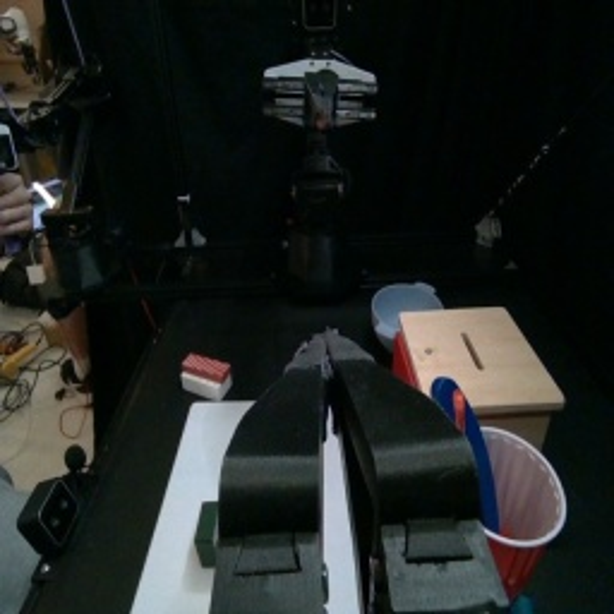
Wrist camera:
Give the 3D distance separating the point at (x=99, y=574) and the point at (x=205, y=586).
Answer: About 4.3 inches apart.
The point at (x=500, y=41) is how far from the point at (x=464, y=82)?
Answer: Looks like 3.4 inches.
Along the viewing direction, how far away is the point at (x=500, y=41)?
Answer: It's 30.4 inches away.
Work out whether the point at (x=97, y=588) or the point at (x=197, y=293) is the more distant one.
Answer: The point at (x=197, y=293) lies farther out.
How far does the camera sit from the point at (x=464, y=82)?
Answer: Maybe 31.7 inches.
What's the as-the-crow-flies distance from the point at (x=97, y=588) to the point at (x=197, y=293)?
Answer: approx 17.9 inches
